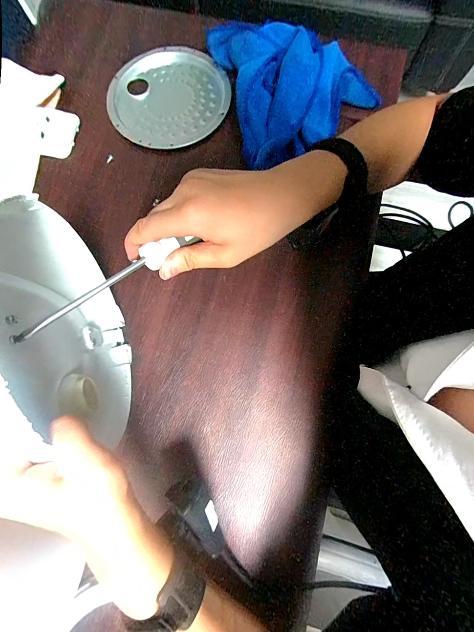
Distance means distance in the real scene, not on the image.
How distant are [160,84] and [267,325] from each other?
1.360 feet

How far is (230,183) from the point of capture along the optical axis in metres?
0.207

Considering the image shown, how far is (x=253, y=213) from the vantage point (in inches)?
8.22

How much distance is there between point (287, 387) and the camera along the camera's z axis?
339mm

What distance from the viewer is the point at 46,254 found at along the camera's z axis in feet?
0.865

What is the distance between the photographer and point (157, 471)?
0.320m

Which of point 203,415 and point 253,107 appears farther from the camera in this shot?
point 253,107

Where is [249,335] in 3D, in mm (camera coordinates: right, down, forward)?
(16, 24, 354)

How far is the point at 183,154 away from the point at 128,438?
390mm

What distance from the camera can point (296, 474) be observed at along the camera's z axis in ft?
1.038

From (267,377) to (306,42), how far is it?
1.464ft

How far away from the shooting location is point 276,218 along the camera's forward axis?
0.222m

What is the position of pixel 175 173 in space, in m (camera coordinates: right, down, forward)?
(-0.089, -0.207, 0.417)

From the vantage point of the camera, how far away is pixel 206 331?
35.6 centimetres

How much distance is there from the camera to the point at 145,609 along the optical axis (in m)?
0.194

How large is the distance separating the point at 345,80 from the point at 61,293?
45.2cm

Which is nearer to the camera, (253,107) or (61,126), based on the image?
(253,107)

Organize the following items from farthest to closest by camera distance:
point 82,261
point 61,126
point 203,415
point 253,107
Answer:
1. point 61,126
2. point 253,107
3. point 203,415
4. point 82,261

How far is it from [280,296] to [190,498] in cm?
25.1

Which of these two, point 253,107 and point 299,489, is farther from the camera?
point 253,107

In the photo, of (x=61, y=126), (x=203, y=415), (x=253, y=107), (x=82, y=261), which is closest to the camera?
(x=82, y=261)

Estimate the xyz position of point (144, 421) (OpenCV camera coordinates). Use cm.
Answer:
(-10.8, 12.4, 33.5)

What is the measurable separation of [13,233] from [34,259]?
30 millimetres
